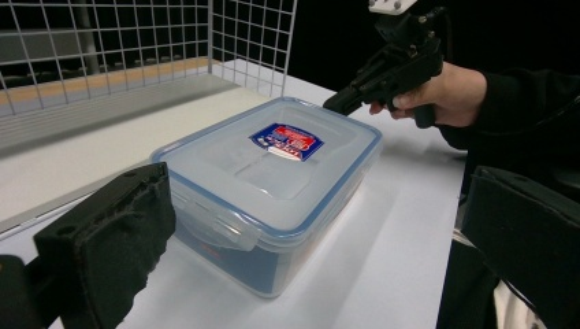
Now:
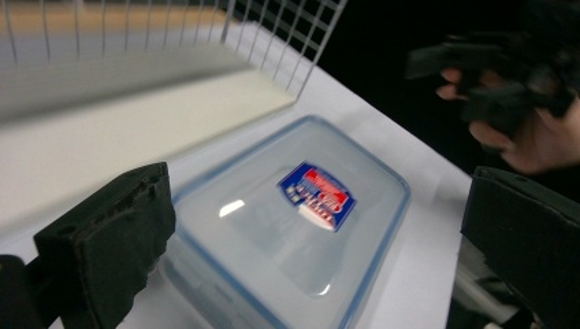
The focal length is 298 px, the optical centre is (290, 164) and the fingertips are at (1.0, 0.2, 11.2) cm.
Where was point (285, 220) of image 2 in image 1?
[255, 156]
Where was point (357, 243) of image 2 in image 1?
[325, 168]
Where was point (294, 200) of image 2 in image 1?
[264, 145]
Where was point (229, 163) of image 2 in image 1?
[207, 130]
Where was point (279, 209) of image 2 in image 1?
[251, 150]
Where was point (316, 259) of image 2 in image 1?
[285, 178]
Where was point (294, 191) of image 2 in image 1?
[264, 139]
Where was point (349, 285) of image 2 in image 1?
[318, 193]
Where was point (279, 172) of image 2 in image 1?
[252, 130]
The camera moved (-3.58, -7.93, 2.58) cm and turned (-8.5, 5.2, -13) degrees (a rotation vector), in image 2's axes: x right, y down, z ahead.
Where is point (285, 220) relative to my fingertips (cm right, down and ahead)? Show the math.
Same point in image 1: (255, 156)
Lens distortion: small
Corrected for the turn = (255, 156) rotated by (8.5, -5.2, 13) degrees = (234, 100)
Shift in y = 100 - 220 = -120 px
Pixels from centre = 100 - 164 = -64 px
Depth = (focal length * move down - pixels from centre * move ahead) / shift = (298 * (-7.93) - (-64) * 2.58) / (-120) = (-2363.14 - (-165.12)) / (-120) = -2198.02 / (-120) = 18.3 cm
Right of the camera = (x - centre x) * depth / focal length = (285 - 290) * 18.3 / 298 = -0.3 cm
Down from the camera = (y - centre y) * depth / focal length = (220 - 164) * 18.3 / 298 = 3.4 cm
From the fingertips = (right, down, depth) - fingertips = (-0.3, 3.4, 18.3) - (1.0, 0.2, 11.2) = (-1.3, 3.2, 7.1) cm
Is that point where the fingertips would close? no
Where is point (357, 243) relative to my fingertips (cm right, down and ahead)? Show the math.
Same point in image 1: (325, 168)
Lens distortion: small
Corrected for the turn = (325, 168) rotated by (8.5, -5.2, 13) degrees = (301, 129)
Shift in y = 129 - 243 = -114 px
Pixels from centre = 129 - 164 = -35 px
Depth = (focal length * move down - pixels from centre * move ahead) / shift = (298 * (-7.93) - (-35) * 2.58) / (-114) = (-2363.14 - (-90.3)) / (-114) = -2272.84 / (-114) = 19.9 cm
Right of the camera = (x - centre x) * depth / focal length = (357 - 290) * 19.9 / 298 = 4.5 cm
Down from the camera = (y - centre y) * depth / focal length = (243 - 164) * 19.9 / 298 = 5.3 cm
From the fingertips = (right, down, depth) - fingertips = (4.5, 5.3, 19.9) - (1.0, 0.2, 11.2) = (3.5, 5.1, 8.7) cm
Is that point where the fingertips would close? no
